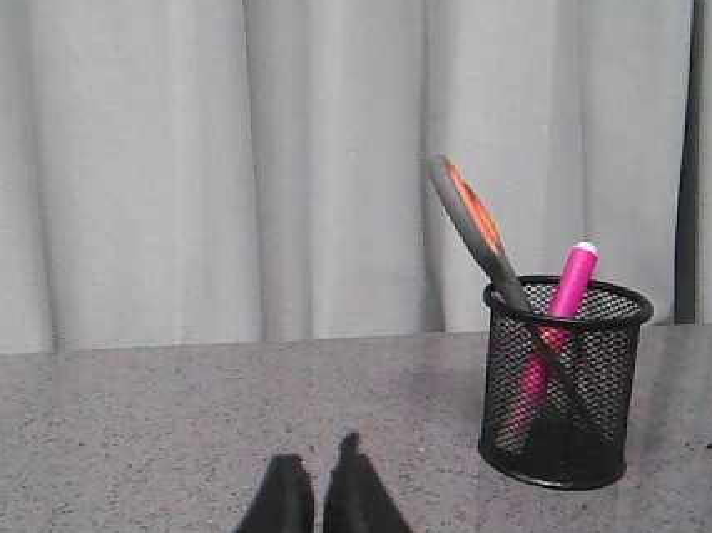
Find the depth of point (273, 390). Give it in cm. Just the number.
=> 55.8
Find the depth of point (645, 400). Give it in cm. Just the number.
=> 56.8
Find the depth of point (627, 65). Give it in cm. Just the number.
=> 70.1
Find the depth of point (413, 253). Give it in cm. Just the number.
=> 67.6
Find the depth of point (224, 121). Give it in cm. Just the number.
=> 58.8
